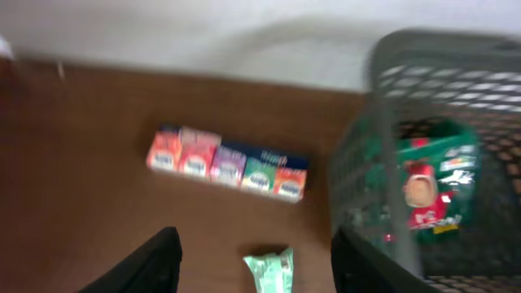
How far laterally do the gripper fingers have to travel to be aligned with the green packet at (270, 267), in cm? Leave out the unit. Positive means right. +1.5
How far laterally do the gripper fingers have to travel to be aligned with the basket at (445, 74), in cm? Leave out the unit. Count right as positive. +22.8
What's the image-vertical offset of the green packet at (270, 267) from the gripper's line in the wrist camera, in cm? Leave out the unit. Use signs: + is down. +27.8
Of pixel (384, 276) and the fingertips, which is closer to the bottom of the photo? pixel (384, 276)
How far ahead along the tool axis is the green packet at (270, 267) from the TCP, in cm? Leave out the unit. 21.6
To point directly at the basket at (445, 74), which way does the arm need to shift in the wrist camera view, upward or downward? up
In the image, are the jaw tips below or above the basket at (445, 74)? below
